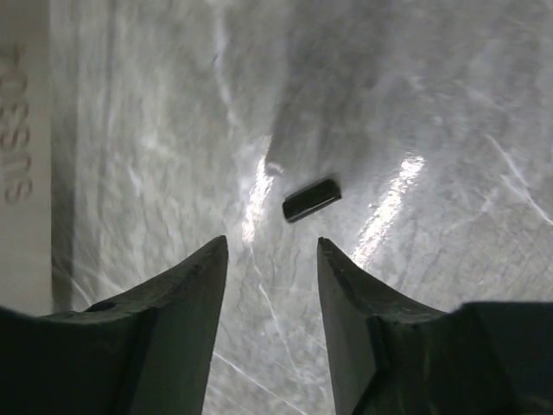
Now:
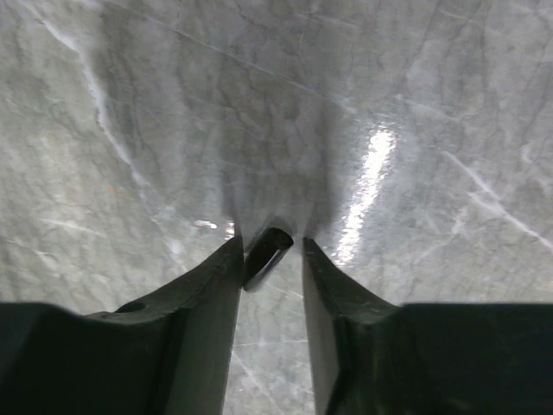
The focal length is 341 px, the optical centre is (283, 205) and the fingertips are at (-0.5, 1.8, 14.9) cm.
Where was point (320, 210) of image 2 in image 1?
[374, 170]
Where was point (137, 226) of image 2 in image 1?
[218, 160]
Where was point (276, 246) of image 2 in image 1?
[331, 194]
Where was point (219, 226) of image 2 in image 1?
[285, 171]
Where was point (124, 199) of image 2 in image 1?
[215, 133]
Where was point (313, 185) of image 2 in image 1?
[373, 147]
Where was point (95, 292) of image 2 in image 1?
[165, 215]
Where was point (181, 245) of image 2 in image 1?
[249, 183]
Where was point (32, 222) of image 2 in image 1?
[133, 143]
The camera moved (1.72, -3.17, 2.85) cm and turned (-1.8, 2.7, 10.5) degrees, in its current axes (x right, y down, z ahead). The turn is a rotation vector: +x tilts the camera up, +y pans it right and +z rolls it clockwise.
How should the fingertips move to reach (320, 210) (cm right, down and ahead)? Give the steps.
Match in image 1: (374, 170)
Lens distortion: small
Without the rotation = (374, 170) rotated by (1.8, -2.7, -10.5) degrees = (349, 145)
Parallax in y = 145 − 210 = -65 px
Pixels from centre = 145 − 205 = -60 px
Depth = (focal length × move down − pixels from centre × move ahead) ÷ parallax = (341 × (-3.17) − (-60) × 2.85) ÷ (-65) = (-1080.97 − (-171)) ÷ (-65) = -909.97 ÷ (-65) = 14.0 cm
Right of the camera = (x − centre x) × depth ÷ focal length = (320 − 283) × 14.0 ÷ 341 = 1.5 cm
Down from the camera = (y − centre y) × depth ÷ focal length = (210 − 205) × 14.0 ÷ 341 = 0.2 cm
Offset = (right, down, depth) − fingertips = (1.5, 0.2, 14.0) − (-0.5, 1.8, 14.9) = (2.0, -1.6, -0.9) cm
Between the fingers? maybe
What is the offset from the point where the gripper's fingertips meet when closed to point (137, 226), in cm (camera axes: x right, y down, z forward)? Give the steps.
Match in image 1: (218, 160)
Lens distortion: small
Without the rotation = (218, 160) rotated by (1.8, -2.7, -10.5) degrees = (193, 163)
Parallax in y = 163 − 226 = -63 px
Pixels from centre = 163 − 205 = -42 px
Depth = (focal length × move down − pixels from centre × move ahead) ÷ parallax = (341 × (-3.17) − (-42) × 2.85) ÷ (-63) = (-1080.97 − (-119.7)) ÷ (-63) = -961.27 ÷ (-63) = 15.3 cm
Right of the camera = (x − centre x) × depth ÷ focal length = (137 − 283) × 15.3 ÷ 341 = -6.6 cm
Down from the camera = (y − centre y) × depth ÷ focal length = (226 − 205) × 15.3 ÷ 341 = 0.9 cm
Offset = (right, down, depth) − fingertips = (-6.6, 0.9, 15.3) − (-0.5, 1.8, 14.9) = (-6.1, -0.9, 0.4) cm
Between the fingers? no
